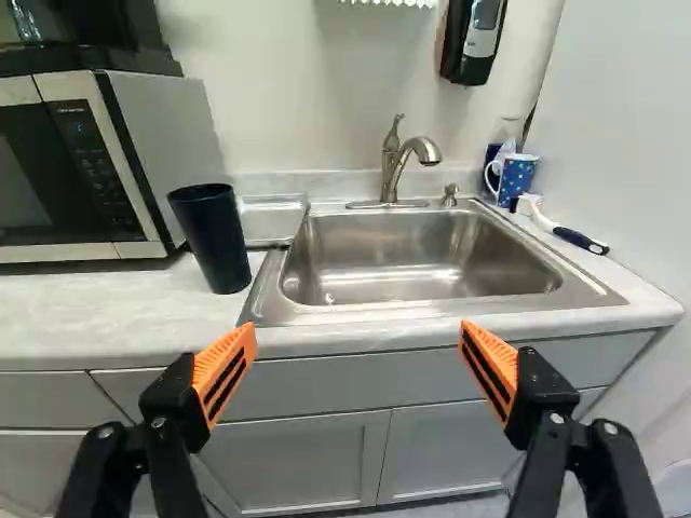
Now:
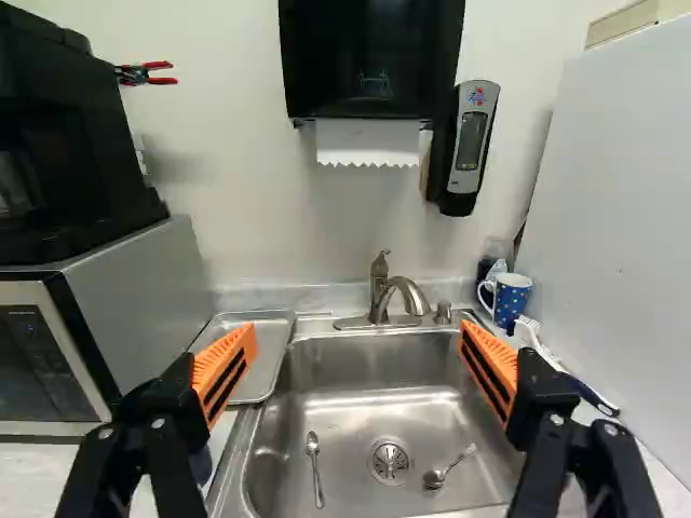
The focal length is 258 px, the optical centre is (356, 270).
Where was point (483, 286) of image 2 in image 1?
[490, 167]
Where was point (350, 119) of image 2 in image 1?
out of view
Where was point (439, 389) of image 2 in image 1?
[443, 266]
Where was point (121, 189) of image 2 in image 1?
[143, 26]
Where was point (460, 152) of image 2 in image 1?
[478, 10]
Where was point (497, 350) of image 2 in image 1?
on the gripper
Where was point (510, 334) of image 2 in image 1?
[512, 211]
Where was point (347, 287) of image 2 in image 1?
[358, 174]
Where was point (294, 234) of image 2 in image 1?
[306, 113]
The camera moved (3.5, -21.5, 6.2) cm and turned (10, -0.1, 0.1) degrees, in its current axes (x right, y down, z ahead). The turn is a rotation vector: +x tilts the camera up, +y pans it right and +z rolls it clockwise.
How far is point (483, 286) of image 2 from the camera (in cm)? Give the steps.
Match in image 1: (490, 167)
Lens distortion: small
With the camera's turn undone = (490, 167) rotated by (-10, 0.1, -0.1) degrees = (484, 216)
Shift in y = 216 - 286 = -70 px
Pixels from centre = 216 - 270 = -54 px
Depth = (focal length * move down - pixels from centre * move ahead) / shift = (258 * (-21.5) - (-54) * 6.2) / (-70) = (-5547 - (-334.8)) / (-70) = -5212.2 / (-70) = 74.5 cm
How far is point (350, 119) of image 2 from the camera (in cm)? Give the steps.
Match in image 1: out of view, so can't triangulate
Depth ≈ 47.1 cm
